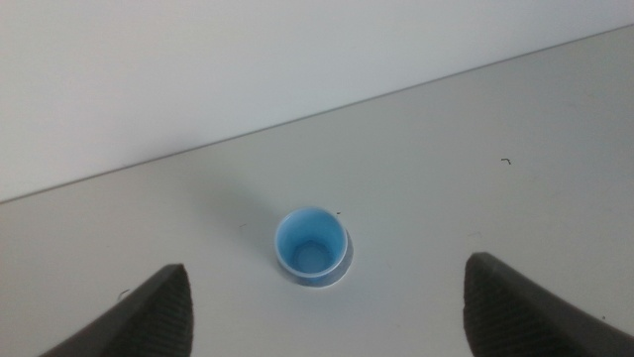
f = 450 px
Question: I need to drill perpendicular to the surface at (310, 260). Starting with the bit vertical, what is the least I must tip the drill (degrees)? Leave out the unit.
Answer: 4

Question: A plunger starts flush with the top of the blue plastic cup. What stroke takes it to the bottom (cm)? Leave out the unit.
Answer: 7.2

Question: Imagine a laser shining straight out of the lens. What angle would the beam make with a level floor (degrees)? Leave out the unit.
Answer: 63

